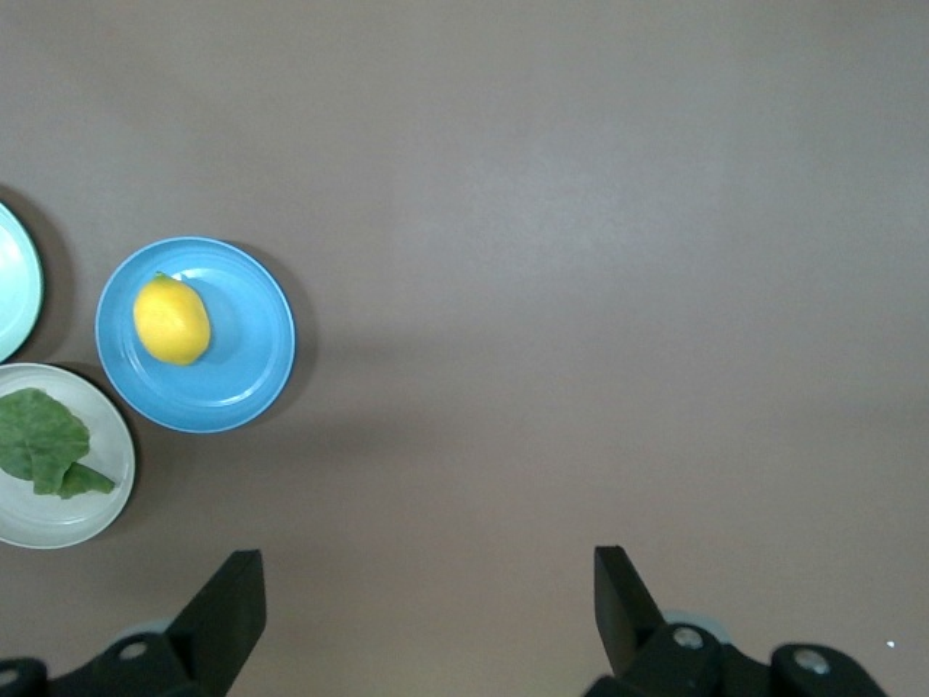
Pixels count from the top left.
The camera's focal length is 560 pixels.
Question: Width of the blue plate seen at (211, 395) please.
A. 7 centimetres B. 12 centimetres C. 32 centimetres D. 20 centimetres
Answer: D

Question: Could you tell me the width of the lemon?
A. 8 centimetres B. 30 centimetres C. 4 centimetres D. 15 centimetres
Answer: A

